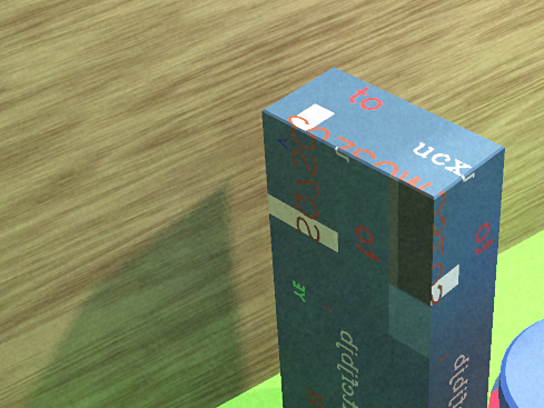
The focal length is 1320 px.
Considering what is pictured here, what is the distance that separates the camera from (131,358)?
1.922 ft

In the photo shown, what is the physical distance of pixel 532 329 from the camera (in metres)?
0.511

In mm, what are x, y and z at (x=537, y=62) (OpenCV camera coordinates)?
(132, -70, 651)

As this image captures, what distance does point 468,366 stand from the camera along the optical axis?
1.787 ft

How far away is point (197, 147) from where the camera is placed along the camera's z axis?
0.546 metres

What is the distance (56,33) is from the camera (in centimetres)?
47.8

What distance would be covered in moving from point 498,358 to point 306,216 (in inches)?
6.85

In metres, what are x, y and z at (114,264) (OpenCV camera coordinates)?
(-0.066, 0.025, 0.551)

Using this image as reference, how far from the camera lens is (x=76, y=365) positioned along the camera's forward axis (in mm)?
568

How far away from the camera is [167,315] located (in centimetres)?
58.5

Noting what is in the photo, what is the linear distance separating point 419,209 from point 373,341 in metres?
0.084

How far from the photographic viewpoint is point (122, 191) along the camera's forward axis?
21.03 inches

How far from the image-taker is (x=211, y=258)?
0.584 m

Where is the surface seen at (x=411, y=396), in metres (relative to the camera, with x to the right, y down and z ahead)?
(0.057, 0.079, 0.538)
